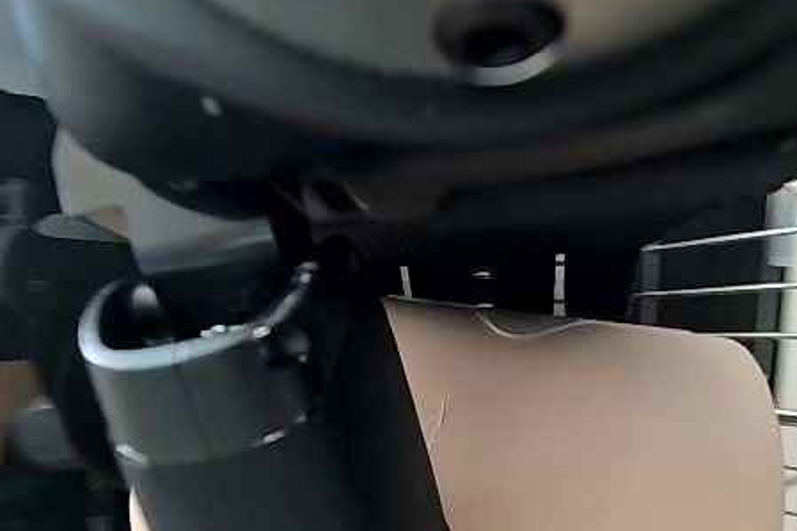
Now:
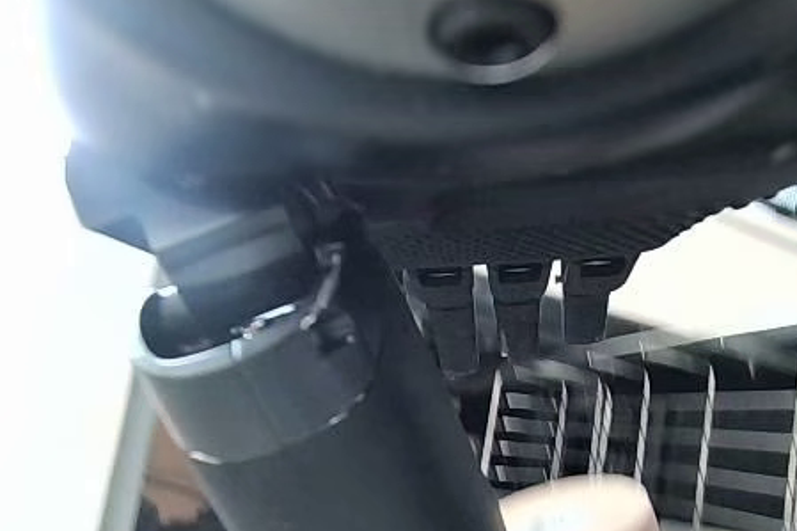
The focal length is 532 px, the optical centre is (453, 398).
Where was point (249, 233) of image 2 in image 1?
moved
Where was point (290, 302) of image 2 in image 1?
moved
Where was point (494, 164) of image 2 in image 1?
on the gripper
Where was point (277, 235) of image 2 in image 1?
moved
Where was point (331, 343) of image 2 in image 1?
moved
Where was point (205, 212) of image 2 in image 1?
moved
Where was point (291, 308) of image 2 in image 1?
moved
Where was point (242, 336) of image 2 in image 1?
moved
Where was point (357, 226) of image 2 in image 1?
on the gripper
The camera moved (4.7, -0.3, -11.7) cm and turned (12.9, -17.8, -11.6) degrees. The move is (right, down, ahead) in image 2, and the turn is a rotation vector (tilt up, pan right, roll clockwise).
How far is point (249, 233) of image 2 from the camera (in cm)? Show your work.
In image 1: it moved, so can't triangulate
Depth by eye ≈ 6.2 cm
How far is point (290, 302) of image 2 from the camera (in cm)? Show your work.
In image 1: it moved, so can't triangulate
Depth by eye ≈ 6.4 cm
